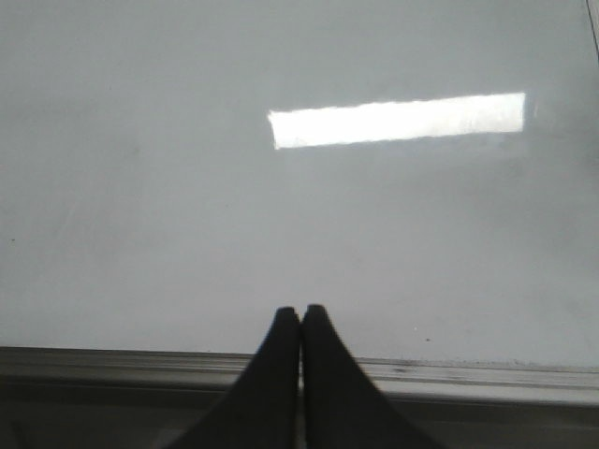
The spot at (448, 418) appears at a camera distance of 25 cm.
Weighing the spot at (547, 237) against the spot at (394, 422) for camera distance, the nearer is the spot at (394, 422).
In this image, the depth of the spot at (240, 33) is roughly 34 cm.
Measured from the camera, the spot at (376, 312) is 27 cm away.
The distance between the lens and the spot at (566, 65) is 29 cm.
